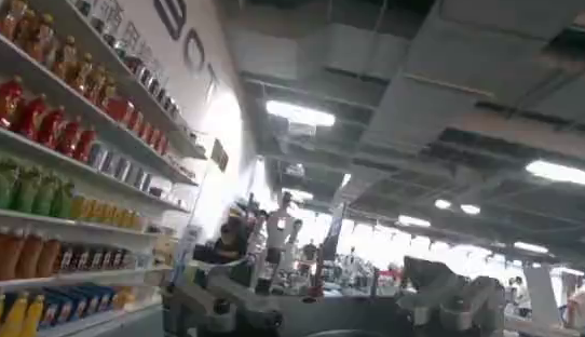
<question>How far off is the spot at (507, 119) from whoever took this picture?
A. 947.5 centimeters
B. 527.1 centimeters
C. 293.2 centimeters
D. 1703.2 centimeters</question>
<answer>B.</answer>
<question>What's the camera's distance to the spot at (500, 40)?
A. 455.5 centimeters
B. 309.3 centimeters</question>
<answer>B.</answer>
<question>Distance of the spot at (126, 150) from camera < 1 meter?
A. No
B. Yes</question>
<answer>A.</answer>
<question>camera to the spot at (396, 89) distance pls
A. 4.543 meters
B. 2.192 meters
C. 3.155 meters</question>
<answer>A.</answer>
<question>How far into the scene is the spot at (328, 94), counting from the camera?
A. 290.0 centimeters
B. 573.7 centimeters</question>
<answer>B.</answer>
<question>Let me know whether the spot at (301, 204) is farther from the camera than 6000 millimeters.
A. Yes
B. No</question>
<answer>A.</answer>
